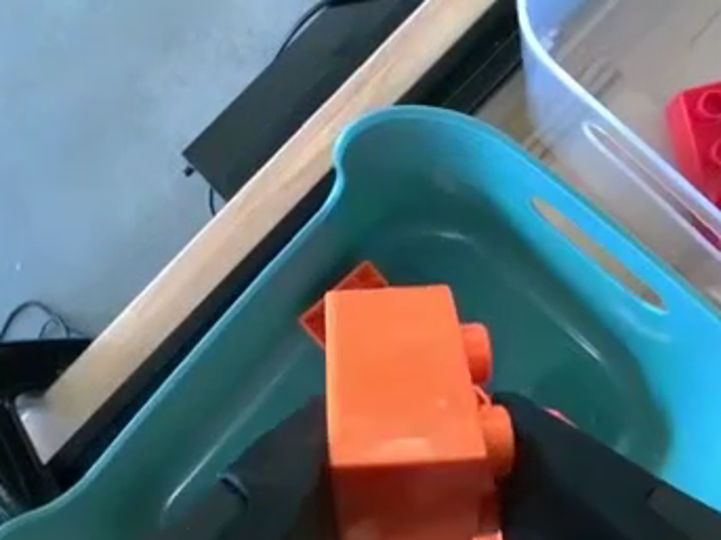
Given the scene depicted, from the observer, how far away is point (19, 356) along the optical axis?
0.272 metres

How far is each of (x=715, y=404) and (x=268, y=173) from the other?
171mm

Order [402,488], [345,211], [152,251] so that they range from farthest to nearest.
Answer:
[152,251], [345,211], [402,488]

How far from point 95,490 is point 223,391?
0.053m

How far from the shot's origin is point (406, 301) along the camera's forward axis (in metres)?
0.105

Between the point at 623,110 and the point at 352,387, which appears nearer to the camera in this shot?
the point at 352,387

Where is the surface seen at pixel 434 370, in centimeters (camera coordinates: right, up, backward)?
(1.0, -1.4, -9.4)

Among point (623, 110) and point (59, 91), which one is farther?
point (59, 91)

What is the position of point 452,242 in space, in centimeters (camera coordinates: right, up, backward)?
(3.3, 0.9, -24.4)

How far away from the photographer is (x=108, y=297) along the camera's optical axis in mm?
1165

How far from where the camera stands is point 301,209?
0.255 meters

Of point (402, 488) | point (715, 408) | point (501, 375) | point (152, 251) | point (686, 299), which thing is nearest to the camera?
point (402, 488)

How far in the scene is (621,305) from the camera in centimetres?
20.5

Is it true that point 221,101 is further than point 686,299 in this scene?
Yes

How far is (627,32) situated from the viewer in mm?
248

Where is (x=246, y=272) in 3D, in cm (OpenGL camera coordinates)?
(-4.2, -0.1, -25.6)

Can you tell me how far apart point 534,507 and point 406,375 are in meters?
0.024

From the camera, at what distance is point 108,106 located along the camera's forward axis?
3.952 feet

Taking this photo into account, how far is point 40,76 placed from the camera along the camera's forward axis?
122.9 cm

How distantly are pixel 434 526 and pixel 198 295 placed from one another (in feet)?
0.609

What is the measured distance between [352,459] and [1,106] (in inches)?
53.37

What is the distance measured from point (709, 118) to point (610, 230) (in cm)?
7.9

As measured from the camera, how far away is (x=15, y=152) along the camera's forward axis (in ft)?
4.004
